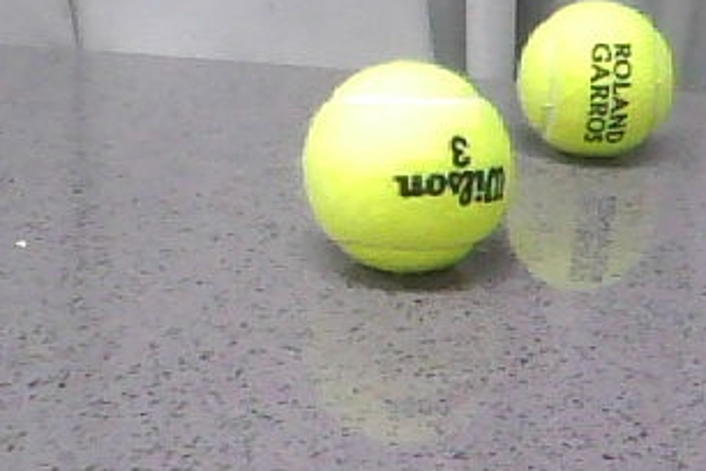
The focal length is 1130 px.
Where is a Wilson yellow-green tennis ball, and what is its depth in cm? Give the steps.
Pixel: (407, 151)
Edges: (333, 241), (480, 94)
Size in the image = sqrt((480 - 333)**2 + (241 - 94)**2) = 208 px
Actual size ~ 6.6 cm
Depth = focal length * actual size / size in the image = 1130 * 6.6 / 208 = 35.9 cm
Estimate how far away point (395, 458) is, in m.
0.278
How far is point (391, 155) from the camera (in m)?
0.341
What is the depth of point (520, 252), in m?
0.405
